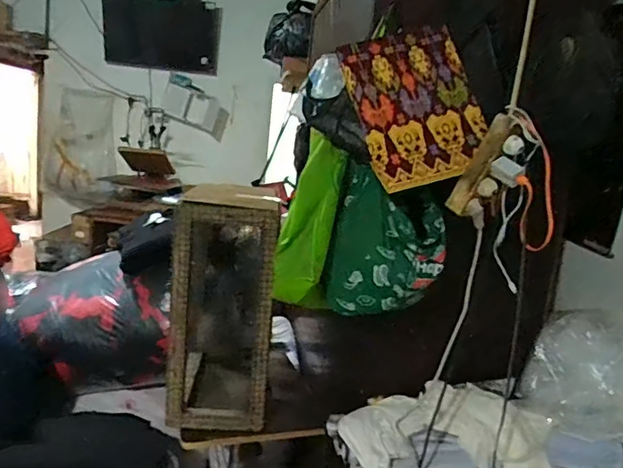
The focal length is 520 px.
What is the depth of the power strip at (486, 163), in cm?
98.4
